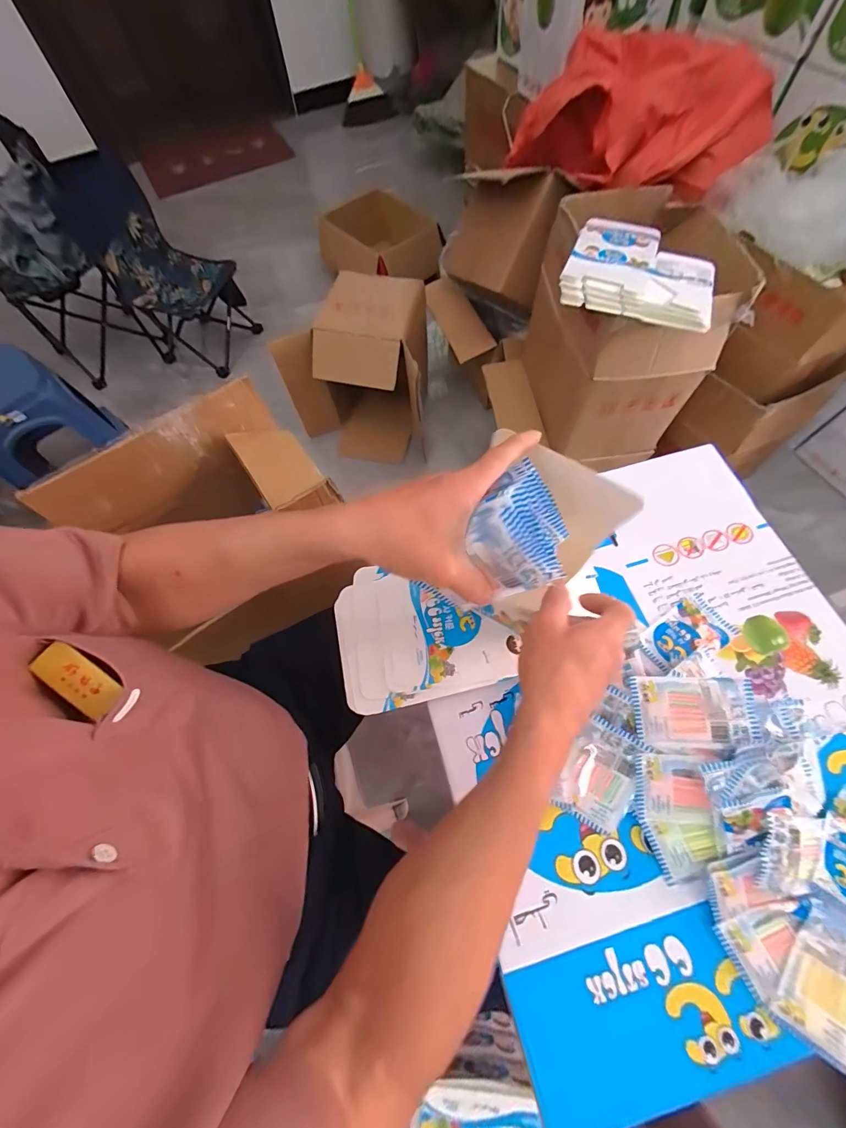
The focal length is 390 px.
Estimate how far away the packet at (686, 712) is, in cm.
38.8
